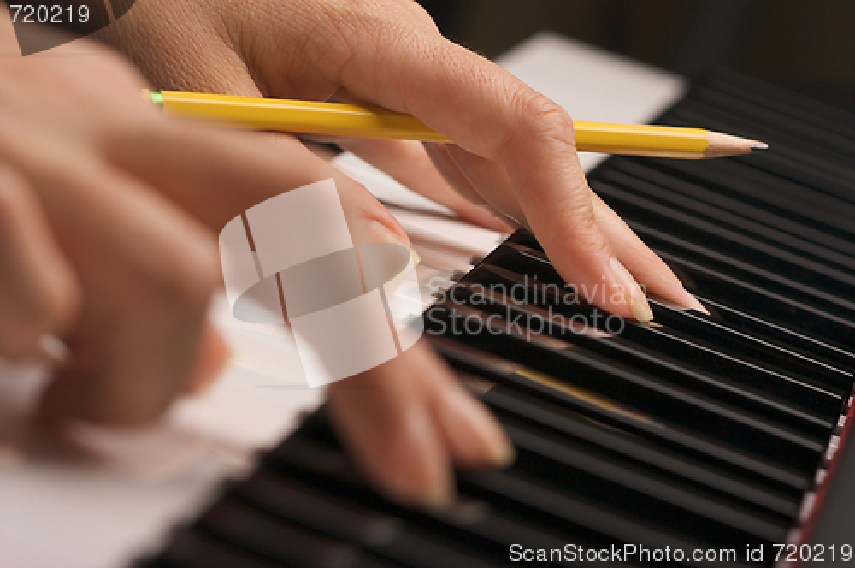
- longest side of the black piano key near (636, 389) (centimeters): 8.5
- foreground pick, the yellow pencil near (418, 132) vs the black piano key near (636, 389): black piano key
